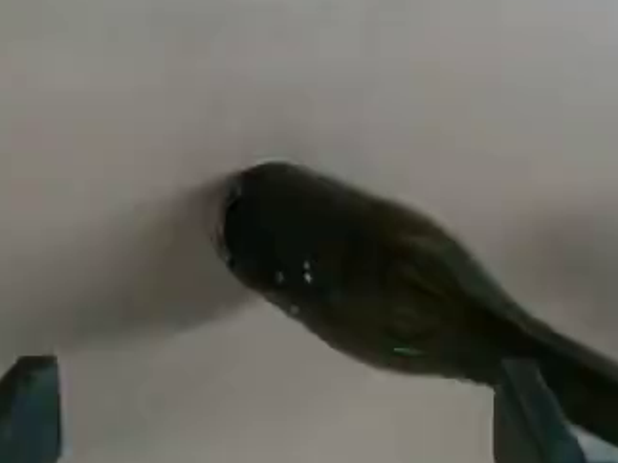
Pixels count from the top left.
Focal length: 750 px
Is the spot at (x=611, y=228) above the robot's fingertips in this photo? yes
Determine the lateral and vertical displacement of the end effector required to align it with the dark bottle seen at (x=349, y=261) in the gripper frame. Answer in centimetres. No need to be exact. right by 2; down by 4
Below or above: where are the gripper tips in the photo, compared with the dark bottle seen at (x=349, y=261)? below
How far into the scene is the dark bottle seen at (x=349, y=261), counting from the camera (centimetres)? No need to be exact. 37
